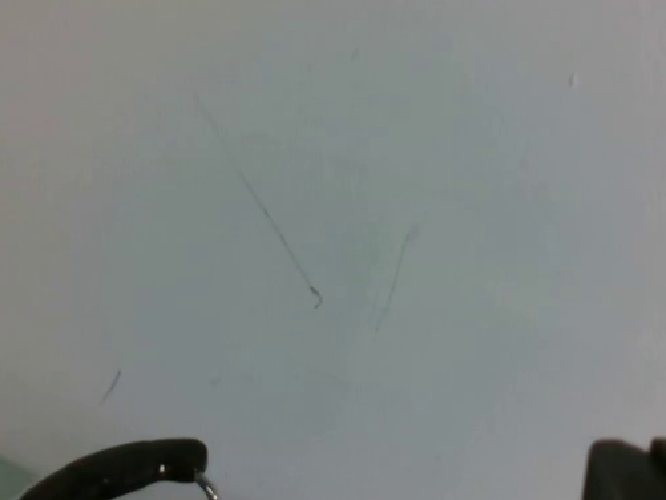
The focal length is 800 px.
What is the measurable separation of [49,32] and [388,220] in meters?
0.218

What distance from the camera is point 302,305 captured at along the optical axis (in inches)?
17.27

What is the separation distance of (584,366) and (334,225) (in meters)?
0.141

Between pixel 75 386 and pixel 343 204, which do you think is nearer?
pixel 343 204

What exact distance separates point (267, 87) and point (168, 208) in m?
0.094

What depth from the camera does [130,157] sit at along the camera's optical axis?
1.494ft

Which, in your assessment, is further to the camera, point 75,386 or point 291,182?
point 75,386

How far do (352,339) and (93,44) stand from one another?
0.213m

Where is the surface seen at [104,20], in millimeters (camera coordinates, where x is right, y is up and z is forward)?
(-122, 123, 439)

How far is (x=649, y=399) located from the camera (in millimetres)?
379

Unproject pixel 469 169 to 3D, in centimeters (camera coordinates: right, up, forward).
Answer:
(6.4, 3.8, 38.0)

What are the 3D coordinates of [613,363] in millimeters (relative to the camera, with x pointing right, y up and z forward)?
(132, -54, 380)

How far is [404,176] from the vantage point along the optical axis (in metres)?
0.394

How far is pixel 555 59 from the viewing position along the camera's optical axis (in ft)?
1.152

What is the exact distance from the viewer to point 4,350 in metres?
0.544

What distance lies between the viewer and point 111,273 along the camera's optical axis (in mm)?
486

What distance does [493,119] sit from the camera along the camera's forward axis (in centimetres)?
36.9

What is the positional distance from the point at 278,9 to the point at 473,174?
0.125 m

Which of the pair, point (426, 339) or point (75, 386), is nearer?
point (426, 339)

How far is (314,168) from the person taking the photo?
1.356 ft

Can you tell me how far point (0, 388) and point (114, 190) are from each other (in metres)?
0.189
